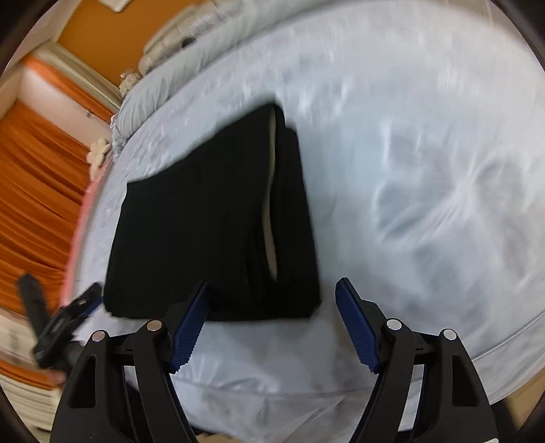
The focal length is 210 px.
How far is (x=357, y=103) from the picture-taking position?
176mm

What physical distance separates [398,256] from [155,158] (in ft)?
1.719

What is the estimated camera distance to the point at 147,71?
0.925 m

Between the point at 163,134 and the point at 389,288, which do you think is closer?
the point at 389,288

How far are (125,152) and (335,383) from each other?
4.023 feet

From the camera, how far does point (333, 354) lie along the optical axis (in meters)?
0.106

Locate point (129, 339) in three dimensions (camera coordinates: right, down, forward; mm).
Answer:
(-61, 47, 65)

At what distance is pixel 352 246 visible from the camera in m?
0.131

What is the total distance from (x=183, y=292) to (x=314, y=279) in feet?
0.361

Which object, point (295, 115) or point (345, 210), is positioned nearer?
point (345, 210)

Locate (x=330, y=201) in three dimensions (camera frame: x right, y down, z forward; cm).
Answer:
(4.3, -2.1, 15.2)

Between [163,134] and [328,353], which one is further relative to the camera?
[163,134]

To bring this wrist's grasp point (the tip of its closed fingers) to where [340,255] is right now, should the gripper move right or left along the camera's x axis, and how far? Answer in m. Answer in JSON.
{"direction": "right", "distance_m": 0.043}

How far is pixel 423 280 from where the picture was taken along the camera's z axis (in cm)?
9.7

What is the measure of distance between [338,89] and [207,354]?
302 mm

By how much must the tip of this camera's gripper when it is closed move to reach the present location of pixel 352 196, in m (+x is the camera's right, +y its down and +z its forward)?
(0.056, -0.061, 0.015)

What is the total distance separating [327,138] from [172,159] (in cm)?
31.5

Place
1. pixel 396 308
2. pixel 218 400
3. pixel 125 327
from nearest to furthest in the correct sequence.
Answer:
pixel 396 308, pixel 218 400, pixel 125 327

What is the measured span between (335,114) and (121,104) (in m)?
2.454

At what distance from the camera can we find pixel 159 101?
82.6 centimetres

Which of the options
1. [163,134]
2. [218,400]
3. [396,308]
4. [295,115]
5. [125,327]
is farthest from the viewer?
[163,134]

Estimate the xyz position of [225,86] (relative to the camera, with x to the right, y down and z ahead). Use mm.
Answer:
(-112, -334, 402)

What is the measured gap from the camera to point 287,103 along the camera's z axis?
0.236m

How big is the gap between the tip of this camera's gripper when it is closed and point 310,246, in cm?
3.6

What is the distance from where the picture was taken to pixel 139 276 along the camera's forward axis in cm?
20.9

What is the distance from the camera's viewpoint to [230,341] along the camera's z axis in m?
0.146

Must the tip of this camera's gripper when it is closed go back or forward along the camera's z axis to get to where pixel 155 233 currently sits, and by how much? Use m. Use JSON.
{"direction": "forward", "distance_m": 0.088}
